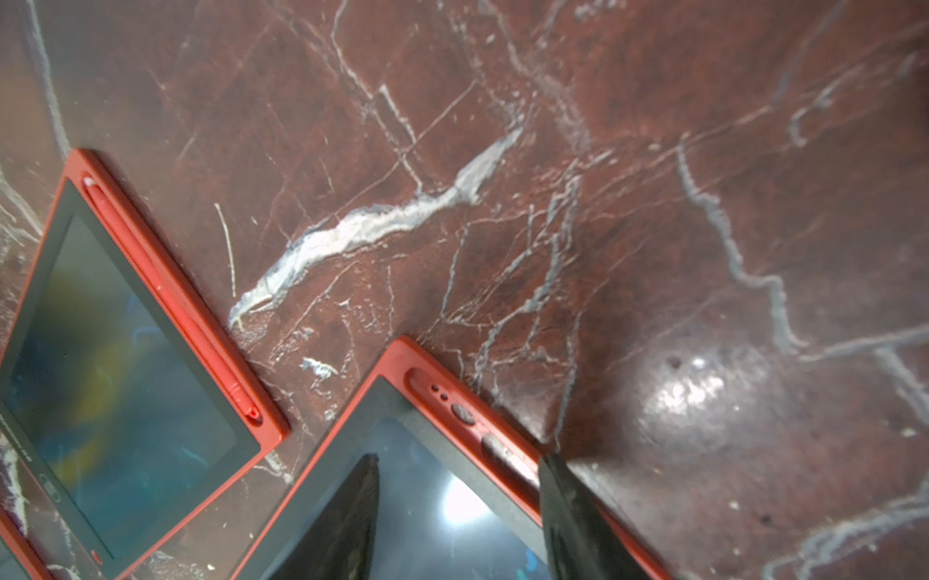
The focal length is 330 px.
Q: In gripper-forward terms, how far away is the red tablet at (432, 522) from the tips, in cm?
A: 0.6 cm
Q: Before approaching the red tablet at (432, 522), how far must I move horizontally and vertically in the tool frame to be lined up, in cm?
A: 0.9 cm left, then 3.5 cm down
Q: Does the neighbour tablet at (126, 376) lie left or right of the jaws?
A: left
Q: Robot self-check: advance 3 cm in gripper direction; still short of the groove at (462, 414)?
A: nope
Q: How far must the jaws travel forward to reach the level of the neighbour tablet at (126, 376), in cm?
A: 6.1 cm
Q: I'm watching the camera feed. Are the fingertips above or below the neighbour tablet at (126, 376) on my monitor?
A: below
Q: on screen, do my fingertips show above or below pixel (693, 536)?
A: above
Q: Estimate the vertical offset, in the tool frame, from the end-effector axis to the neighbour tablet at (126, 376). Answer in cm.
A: 2.1 cm down
